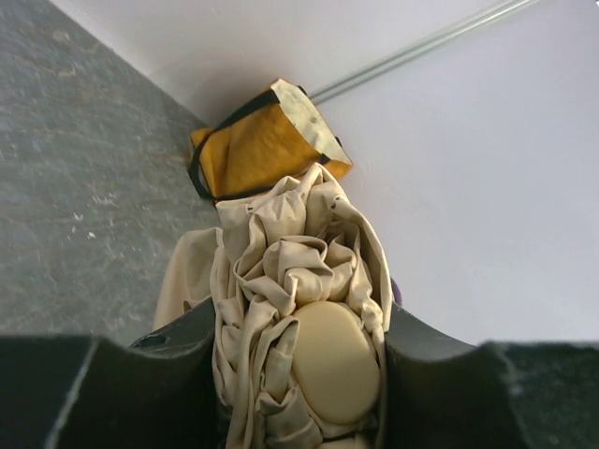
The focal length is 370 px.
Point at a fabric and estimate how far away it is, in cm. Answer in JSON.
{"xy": [277, 135], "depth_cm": 66.6}
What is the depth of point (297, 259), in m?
0.08
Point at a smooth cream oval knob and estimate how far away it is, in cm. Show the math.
Position in the image: (335, 367)
Edge pixels: (306, 305), (359, 418)
Size in pixels = sqrt((359 - 306)**2 + (418 - 305)**2) = 125 px
True size ~ 2.5 cm
Distance = focal length * true size / size in pixels = 370 * 2.5 / 125 = 7.4 cm
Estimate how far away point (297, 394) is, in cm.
7.2
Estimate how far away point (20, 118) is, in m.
0.38
